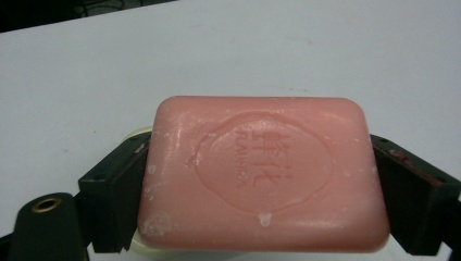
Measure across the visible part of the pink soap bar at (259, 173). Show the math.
Real span ≈ 7.3 cm
Endpoints: (146, 173), (378, 175)
Apparent span = sqrt((378 - 146)^2 + (175 - 173)^2) = 232 px
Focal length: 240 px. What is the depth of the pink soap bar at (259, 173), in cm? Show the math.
Depth = focal length * real span / apparent span = 240 * 7.3 / 232 = 7.6 cm
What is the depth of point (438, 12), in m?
0.29
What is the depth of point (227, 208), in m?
0.07
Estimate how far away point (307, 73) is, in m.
0.24
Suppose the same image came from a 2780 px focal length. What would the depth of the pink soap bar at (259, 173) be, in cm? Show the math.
Depth = focal length * real span / apparent span = 2780 * 7.3 / 232 = 87.5 cm
